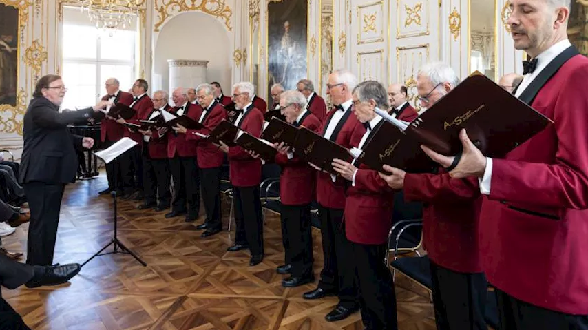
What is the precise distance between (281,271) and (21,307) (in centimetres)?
208

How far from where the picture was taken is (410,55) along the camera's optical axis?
6.55m

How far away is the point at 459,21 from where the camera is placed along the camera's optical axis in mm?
5813

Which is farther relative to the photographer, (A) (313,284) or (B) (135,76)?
(B) (135,76)

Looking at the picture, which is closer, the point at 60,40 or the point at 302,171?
the point at 302,171

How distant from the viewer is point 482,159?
132 cm

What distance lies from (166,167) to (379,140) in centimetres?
568

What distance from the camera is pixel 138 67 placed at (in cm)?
1114

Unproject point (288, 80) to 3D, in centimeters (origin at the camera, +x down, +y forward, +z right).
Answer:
(-162, 928, -10)

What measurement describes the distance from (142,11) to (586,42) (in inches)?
366

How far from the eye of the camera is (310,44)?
8.57 meters

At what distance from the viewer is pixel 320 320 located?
3574 mm

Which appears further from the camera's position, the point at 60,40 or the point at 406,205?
the point at 60,40

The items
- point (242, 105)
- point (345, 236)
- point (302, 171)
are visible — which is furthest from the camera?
point (242, 105)

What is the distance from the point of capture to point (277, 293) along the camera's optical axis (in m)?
4.12

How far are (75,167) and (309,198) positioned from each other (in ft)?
6.84

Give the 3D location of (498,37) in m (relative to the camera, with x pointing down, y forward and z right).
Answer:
(-1.45, 5.34, 2.32)

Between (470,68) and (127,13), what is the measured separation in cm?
554

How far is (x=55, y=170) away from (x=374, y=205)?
293 centimetres

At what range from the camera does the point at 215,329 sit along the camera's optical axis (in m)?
3.46

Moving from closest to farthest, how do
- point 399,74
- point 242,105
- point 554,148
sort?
1. point 554,148
2. point 242,105
3. point 399,74

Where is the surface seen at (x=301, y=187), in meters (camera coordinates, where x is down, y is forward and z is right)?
(0.19, 4.24, 0.07)

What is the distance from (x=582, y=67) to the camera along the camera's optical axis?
51.1 inches
